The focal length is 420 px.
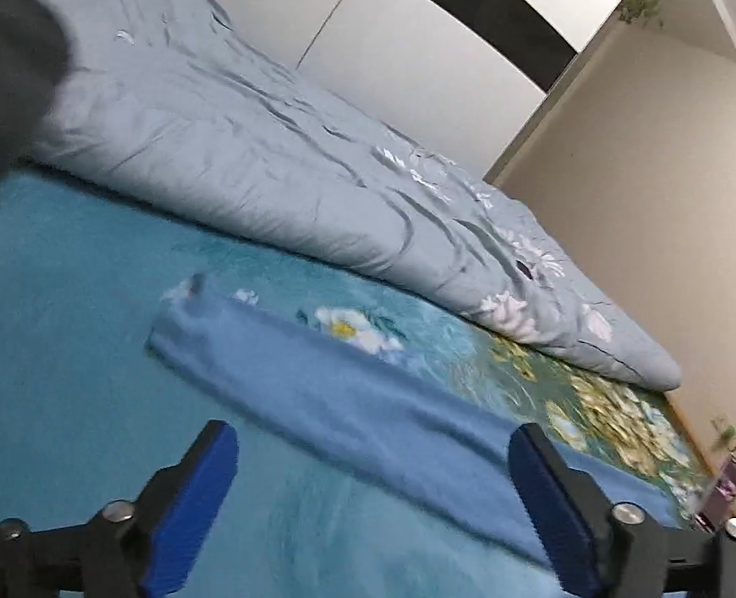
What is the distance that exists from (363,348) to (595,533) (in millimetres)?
347

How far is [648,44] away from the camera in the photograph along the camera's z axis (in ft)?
7.755

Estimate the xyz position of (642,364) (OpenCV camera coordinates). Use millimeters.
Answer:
(640, 148, 830)

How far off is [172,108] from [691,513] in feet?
3.571

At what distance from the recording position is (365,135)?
1.005m

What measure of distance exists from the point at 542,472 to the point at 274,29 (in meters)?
1.716

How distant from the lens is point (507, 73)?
64.90 inches

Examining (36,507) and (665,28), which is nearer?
(36,507)

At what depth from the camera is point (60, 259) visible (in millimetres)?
261

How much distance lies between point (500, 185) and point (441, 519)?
3600 mm

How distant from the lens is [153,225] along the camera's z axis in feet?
1.171

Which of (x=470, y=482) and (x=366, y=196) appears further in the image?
(x=366, y=196)

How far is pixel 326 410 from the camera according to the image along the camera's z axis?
1.035ft

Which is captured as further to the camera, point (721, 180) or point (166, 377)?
point (721, 180)

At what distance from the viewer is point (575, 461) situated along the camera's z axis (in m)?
0.437

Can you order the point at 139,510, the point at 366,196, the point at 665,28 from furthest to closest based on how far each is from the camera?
the point at 665,28
the point at 366,196
the point at 139,510

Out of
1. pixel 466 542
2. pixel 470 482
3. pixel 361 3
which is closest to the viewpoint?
pixel 466 542

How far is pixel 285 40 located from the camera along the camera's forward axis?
4.590 feet

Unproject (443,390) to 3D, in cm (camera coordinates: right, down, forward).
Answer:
(7.6, 9.3, 41.8)

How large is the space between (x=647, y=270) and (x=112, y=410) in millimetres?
2656

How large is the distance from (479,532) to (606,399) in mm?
530

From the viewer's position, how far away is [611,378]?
2.611 feet

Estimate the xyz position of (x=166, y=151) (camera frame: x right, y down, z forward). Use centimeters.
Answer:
(-19.9, -14.7, 36.8)
